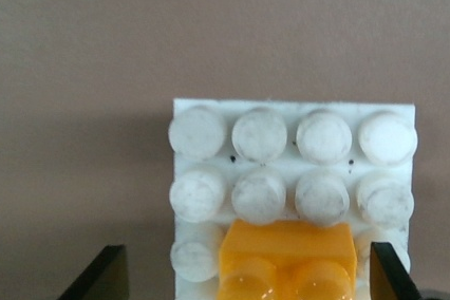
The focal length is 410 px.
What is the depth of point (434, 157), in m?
0.217
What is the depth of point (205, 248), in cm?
20.9
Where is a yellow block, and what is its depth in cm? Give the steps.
Pixel: (286, 266)
Edges: (220, 273), (354, 281)
Size in pixels = sqrt((354 - 220)**2 + (281 - 273)**2) = 134 px
Physical size ~ 5.8 cm
Depth = focal length * physical size / size in pixels = 410 * 5.8 / 134 = 17.7 cm
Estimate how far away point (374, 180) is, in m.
0.205
